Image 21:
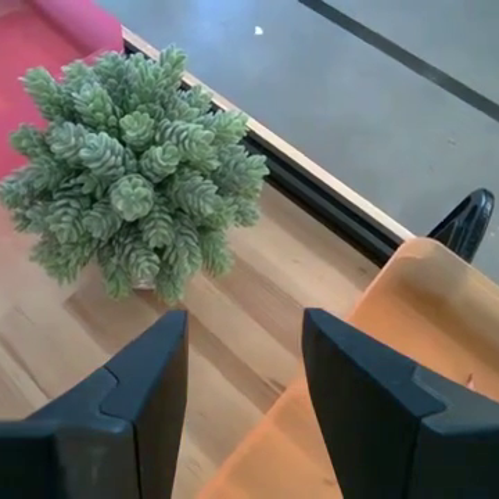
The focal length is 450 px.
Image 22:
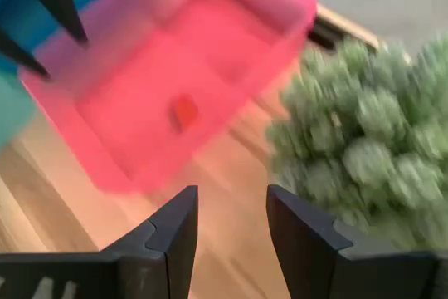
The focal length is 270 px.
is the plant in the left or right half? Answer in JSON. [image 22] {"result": "right"}
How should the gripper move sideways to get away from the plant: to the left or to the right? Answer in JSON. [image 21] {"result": "right"}
